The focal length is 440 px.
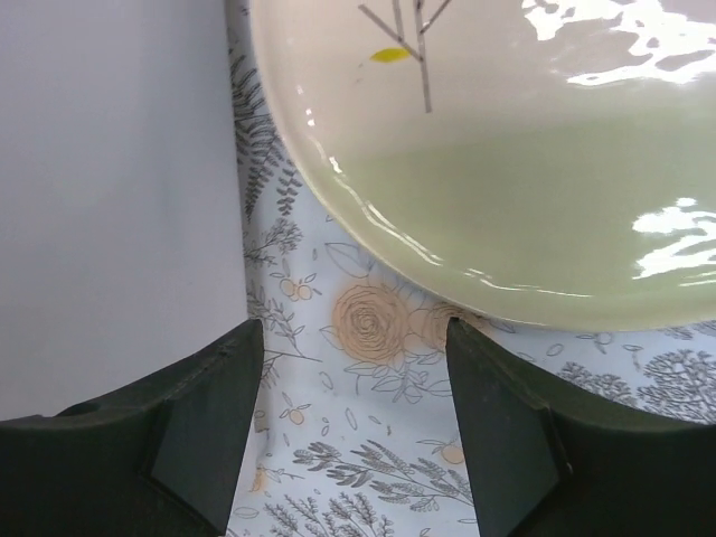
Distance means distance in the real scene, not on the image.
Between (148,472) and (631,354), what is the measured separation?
18.0cm

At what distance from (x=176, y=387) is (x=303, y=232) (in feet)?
0.465

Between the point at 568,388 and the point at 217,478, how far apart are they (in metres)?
0.080

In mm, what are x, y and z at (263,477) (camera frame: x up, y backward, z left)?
(-127, -273, 59)

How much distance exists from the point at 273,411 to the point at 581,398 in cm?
20.6

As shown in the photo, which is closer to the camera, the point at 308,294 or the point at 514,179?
the point at 514,179

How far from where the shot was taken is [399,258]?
0.160 metres

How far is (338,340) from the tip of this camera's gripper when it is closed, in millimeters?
81

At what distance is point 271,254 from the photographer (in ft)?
0.760

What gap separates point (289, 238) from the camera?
0.225 meters

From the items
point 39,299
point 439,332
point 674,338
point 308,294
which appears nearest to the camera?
point 39,299

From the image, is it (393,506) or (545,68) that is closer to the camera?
(545,68)

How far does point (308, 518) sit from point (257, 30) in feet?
0.858

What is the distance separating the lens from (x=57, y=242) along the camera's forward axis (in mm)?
117

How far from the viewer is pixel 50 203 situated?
0.114m

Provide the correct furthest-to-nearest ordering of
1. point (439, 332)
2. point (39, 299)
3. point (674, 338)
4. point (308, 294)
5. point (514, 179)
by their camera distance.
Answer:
point (308, 294), point (439, 332), point (674, 338), point (514, 179), point (39, 299)

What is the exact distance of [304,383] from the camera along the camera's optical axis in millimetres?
243

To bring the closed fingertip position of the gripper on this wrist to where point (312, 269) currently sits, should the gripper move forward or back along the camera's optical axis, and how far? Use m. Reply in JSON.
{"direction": "forward", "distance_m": 0.075}

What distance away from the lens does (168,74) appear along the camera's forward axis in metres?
0.152

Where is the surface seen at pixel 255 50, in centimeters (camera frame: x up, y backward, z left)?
(8.0, -15.8, 3.7)

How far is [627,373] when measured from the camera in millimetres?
179

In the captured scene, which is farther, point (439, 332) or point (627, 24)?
point (439, 332)

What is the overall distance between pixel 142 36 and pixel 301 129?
0.058m

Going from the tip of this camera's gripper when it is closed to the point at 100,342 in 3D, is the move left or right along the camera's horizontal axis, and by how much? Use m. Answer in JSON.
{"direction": "left", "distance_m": 0.077}

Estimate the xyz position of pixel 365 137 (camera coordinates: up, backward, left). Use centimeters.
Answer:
(4.8, -15.6, -0.2)

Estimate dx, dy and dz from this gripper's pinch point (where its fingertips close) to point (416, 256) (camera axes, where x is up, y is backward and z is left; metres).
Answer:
(0.025, -0.009, -0.022)

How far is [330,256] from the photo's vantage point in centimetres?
21.9
